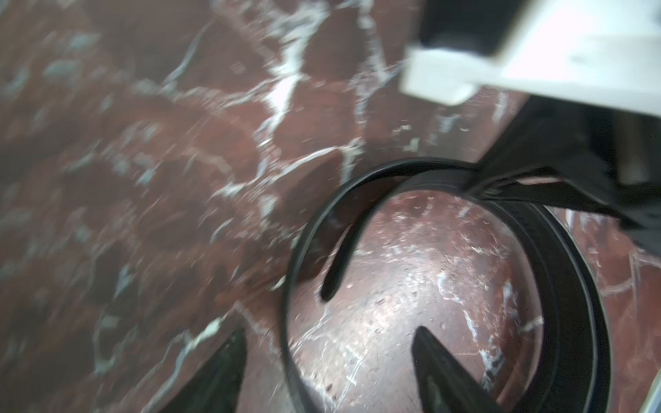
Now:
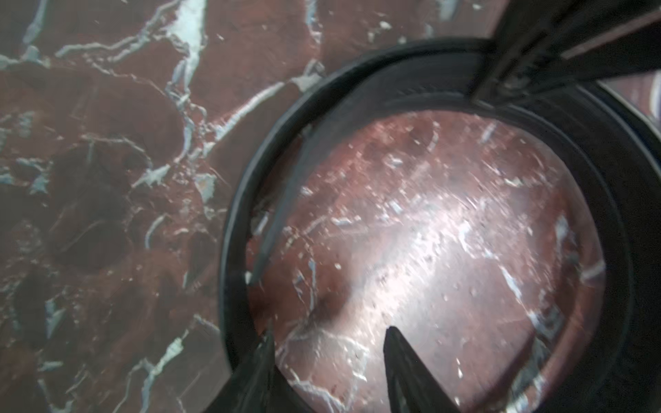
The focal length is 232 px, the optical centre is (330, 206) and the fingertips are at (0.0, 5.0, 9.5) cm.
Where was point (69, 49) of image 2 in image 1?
[198, 89]
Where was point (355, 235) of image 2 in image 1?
[364, 265]
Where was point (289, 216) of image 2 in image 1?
[322, 242]
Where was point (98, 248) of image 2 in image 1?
[174, 234]
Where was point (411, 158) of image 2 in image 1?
[411, 217]
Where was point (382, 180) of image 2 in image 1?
[389, 229]
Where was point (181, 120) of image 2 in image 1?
[260, 156]
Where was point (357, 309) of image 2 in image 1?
[357, 323]
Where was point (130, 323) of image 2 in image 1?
[183, 298]
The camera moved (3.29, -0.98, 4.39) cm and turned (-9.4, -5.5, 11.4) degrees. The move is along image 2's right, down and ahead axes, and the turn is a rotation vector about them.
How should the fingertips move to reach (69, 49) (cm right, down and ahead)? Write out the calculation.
In image 1: (198, 89)
Lens distortion: small
Without the rotation = (198, 89) rotated by (9.4, 5.5, -11.4) degrees = (191, 74)
Disparity in x = 191 − 69 = 122 px
Pixels from centre = 191 − 330 = -139 px
Depth = (focal length × move right − pixels from centre × move ahead) / disparity = (232 × 3.29 − (-139) × 4.39) / 122 = (763.28 − (-610.21)) / 122 = 1373.49 / 122 = 11.3 cm
Right of the camera ≈ -12.8 cm
Down from the camera ≈ -7.2 cm
From the fingertips = (right, down, depth) − fingertips = (-12.8, -7.2, 11.3) − (0.0, 5.0, 9.5) = (-12.8, -12.2, 1.8) cm
Between the fingers? no
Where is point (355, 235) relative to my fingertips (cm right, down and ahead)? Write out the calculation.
In image 1: (364, 265)
Lens distortion: small
Without the rotation = (364, 265) rotated by (9.4, 5.5, -11.4) degrees = (393, 217)
Disparity in x = 393 − 355 = 38 px
Pixels from centre = 393 − 330 = 63 px
Depth = (focal length × move right − pixels from centre × move ahead) / disparity = (232 × 3.29 − 63 × 4.39) / 38 = (763.28 − 276.57) / 38 = 486.71 / 38 = 12.8 cm
Right of the camera = (x − centre x) × depth / focal length = (355 − 330) × 12.8 / 232 = 1.4 cm
Down from the camera = (y − centre y) × depth / focal length = (235 − 206) × 12.8 / 232 = 1.6 cm
From the fingertips = (right, down, depth) − fingertips = (1.4, 1.6, 12.8) − (0.0, 5.0, 9.5) = (1.4, -3.4, 3.3) cm
Between the fingers? no
